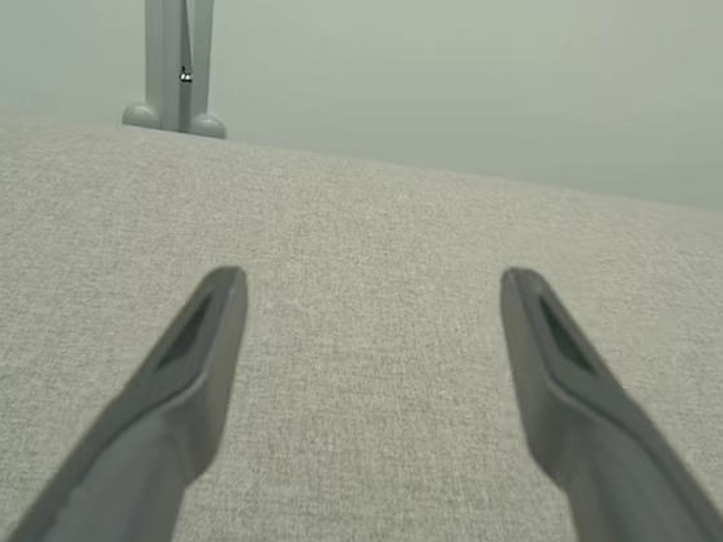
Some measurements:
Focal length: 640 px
the point at [17, 340] range from camera:
0.21 meters.
the point at [302, 210] range from camera:
0.32 meters.
the point at [493, 5] range from camera:
0.60 meters.
the point at [103, 5] range from camera:
0.58 meters.
